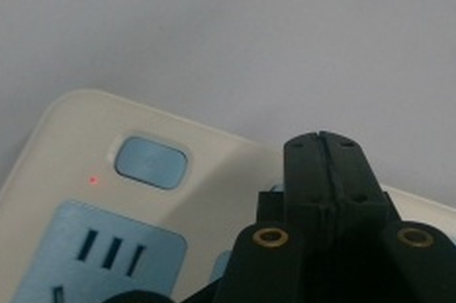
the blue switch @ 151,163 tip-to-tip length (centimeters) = 1.9
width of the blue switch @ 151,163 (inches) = 0.5
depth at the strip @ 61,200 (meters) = 0.108
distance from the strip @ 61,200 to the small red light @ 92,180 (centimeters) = 0.9
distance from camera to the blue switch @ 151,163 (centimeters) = 11.6
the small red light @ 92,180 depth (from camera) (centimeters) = 11.1
